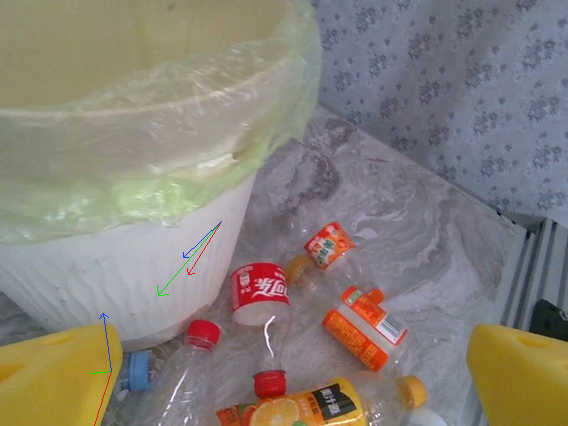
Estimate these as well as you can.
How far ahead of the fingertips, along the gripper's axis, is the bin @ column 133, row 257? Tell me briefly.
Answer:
0.106 m along the approach axis.
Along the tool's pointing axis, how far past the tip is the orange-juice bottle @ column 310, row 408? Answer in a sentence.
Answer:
That'd be 0.128 m.
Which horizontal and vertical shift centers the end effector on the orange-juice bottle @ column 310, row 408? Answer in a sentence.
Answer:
I'd say 0.017 m right and 0.209 m down.
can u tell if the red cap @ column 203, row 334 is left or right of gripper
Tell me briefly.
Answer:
Left, judging by the image.
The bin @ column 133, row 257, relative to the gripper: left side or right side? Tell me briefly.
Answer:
Should be left.
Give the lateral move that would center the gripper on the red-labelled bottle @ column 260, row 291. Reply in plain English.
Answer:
0.032 m left to line up with the red-labelled bottle @ column 260, row 291.
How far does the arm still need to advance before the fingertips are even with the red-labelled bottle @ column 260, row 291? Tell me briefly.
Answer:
Around 0.218 m forward.
